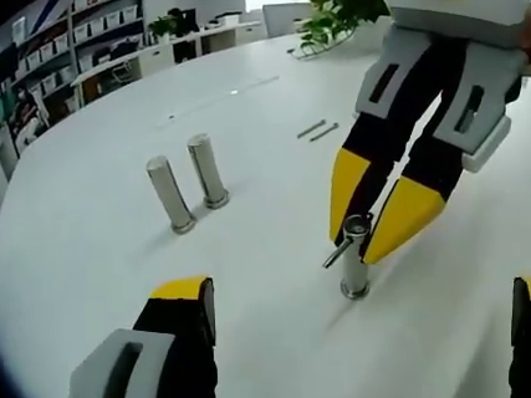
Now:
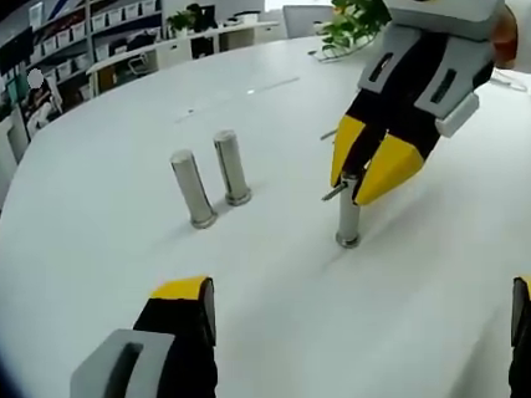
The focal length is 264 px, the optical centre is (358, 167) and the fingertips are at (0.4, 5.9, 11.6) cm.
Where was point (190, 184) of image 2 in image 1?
[167, 190]
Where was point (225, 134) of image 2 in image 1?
[199, 139]
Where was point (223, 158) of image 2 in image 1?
[198, 162]
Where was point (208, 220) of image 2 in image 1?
[187, 225]
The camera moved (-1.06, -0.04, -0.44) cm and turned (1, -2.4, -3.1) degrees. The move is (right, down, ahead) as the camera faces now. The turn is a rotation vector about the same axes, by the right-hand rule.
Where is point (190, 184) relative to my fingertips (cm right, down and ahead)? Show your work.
Match in image 1: (167, 190)
Lens distortion: too large to triangulate
Estimated depth ≈ 17.1 cm
Right of the camera ≈ -12.8 cm
Down from the camera ≈ 1.3 cm
From the fingertips = (right, down, depth) - fingertips = (-12.8, 1.3, 17.1) - (0.4, 5.9, 11.6) = (-13.2, -4.6, 5.5) cm
Between the fingers? no
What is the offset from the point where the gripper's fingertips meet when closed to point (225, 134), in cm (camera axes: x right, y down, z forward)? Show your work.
Match in image 1: (199, 139)
Lens distortion: too large to triangulate
Estimated depth ≈ 19.1 cm
Right of the camera ≈ -10.7 cm
Down from the camera ≈ -2.6 cm
From the fingertips = (right, down, depth) - fingertips = (-10.7, -2.6, 19.1) - (0.4, 5.9, 11.6) = (-11.1, -8.5, 7.5) cm
Between the fingers? no
